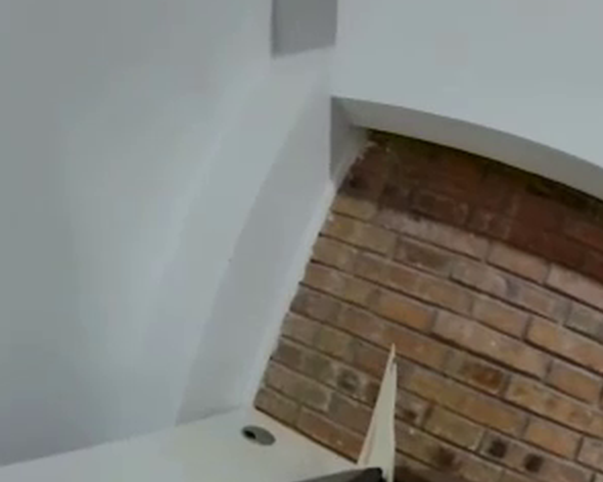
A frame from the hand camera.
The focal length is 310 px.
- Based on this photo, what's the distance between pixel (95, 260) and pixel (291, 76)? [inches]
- 18.7 in
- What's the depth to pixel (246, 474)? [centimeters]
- 37.9 cm
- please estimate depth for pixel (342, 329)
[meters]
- 0.603 m
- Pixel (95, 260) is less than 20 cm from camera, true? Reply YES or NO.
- NO
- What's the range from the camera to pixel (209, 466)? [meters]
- 0.372 m
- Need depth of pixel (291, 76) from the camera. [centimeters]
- 61.3 cm
